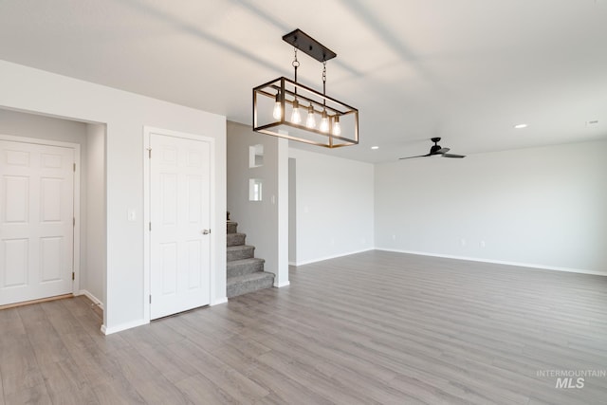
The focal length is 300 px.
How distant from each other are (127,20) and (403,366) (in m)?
3.20

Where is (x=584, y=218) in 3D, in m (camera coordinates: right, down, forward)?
(5.34, 0.31, 5.64)

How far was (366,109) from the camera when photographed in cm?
368

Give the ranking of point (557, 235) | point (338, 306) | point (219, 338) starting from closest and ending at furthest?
point (219, 338) → point (338, 306) → point (557, 235)

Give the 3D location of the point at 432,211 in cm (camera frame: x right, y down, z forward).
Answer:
(323, 24, 748)

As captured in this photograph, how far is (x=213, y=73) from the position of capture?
2.66 meters

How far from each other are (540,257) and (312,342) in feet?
18.9

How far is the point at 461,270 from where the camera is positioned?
5.84m

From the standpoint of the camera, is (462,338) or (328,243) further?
(328,243)

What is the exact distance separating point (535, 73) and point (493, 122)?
1756mm

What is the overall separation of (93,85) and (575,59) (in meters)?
4.30

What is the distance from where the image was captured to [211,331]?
3.08 metres

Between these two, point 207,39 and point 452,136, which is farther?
point 452,136

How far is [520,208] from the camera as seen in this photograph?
629 centimetres

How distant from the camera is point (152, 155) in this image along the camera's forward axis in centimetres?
335

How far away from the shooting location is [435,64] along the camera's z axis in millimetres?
2510

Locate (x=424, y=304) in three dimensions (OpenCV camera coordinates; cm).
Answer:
(158, 134, 388)

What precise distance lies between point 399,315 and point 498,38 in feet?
9.45

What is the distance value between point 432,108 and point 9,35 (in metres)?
3.97

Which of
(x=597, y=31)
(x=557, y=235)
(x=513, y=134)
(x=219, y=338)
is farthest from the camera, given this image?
(x=557, y=235)

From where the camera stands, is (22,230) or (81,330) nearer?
(81,330)

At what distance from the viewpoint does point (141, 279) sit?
3.27m

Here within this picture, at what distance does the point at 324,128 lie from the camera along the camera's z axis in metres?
2.17
